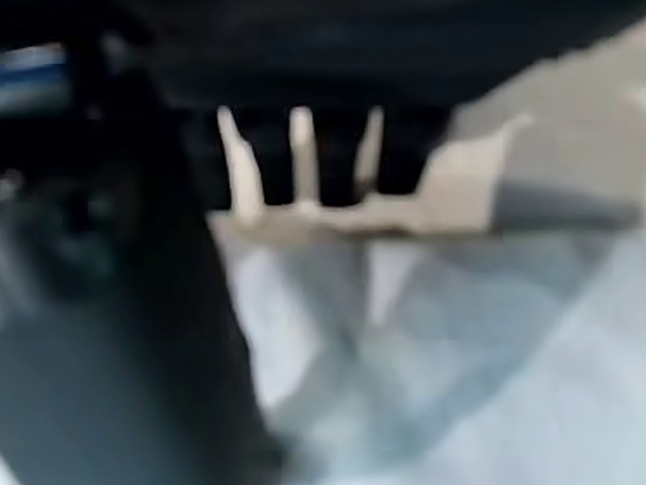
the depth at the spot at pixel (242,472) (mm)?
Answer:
78
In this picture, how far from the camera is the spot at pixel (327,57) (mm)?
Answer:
64
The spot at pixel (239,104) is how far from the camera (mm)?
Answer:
78
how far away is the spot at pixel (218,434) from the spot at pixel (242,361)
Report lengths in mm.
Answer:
10
